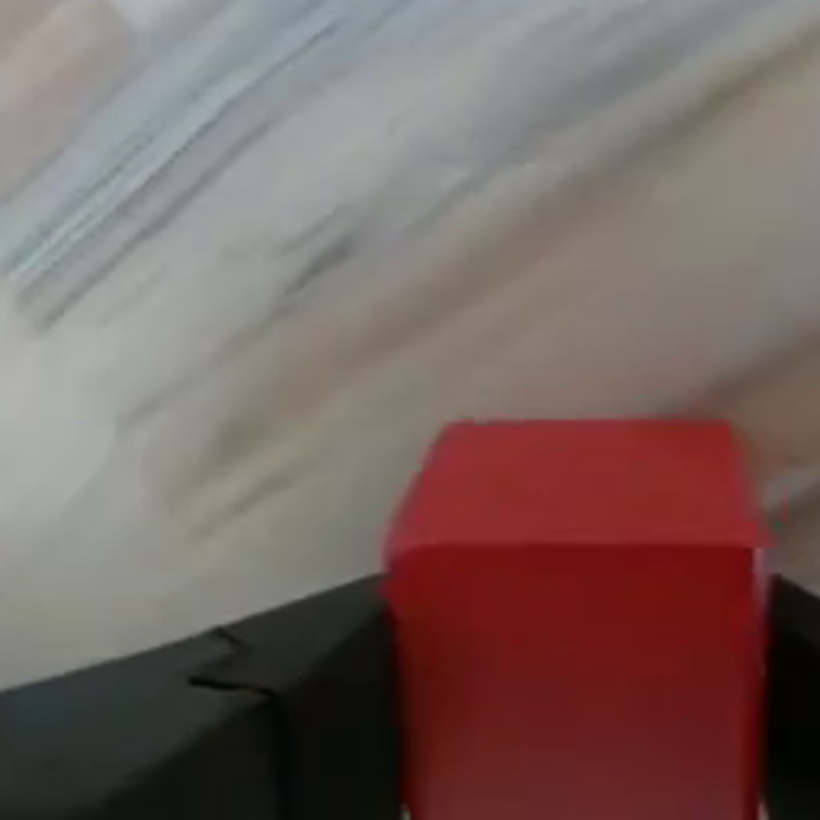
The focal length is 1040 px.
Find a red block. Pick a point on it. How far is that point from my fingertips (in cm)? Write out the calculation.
Where the fingertips would meet: pixel (580, 624), depth ≈ 11.0 cm
Red block: pixel (578, 539), depth ≈ 8.1 cm
Ahead = object depth − fingertip depth = 8.1 − 11.0 = -2.9 cm
Right of the fingertips ≈ -0.3 cm
Down from the fingertips ≈ -1.2 cm
Distance = √(ahead² + right² + down²) = √((-2.9)² + (-0.3)² + (-1.2)²) = 3.2 cm
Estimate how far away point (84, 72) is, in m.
0.10
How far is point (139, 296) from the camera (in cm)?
10.7
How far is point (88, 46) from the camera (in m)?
0.10
